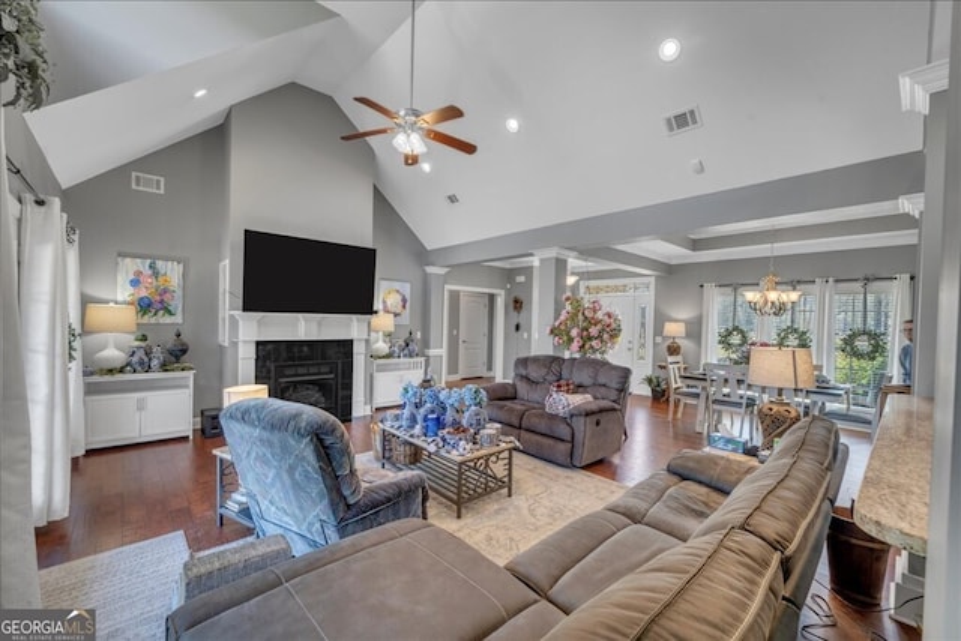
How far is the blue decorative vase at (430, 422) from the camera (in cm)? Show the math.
Opposite edges: (432, 403), (432, 437)
Actual span ~ 27.0 cm
Span in pixels = 437 - 403 = 34 px
Focal length ~ 410 px
Distance = focal length * actual span / span in pixels = 410 * 27.0 / 34 = 325.6 cm
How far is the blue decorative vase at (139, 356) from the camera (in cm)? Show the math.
Opposite edges: (137, 342), (137, 373)
Actual span ~ 33.4 cm
Span in pixels = 373 - 342 = 31 px
Distance = focal length * actual span / span in pixels = 410 * 33.4 / 31 = 441.7 cm
